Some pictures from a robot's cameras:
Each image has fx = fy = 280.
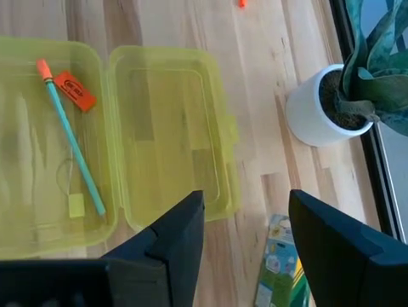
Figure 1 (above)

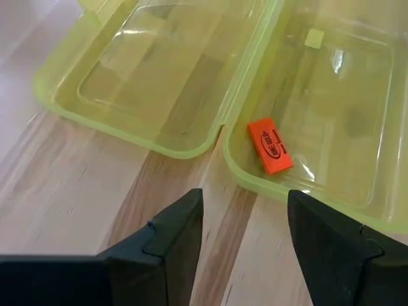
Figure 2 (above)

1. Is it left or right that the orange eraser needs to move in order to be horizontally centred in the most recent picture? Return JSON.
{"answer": "left"}
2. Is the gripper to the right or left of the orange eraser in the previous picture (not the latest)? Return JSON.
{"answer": "right"}
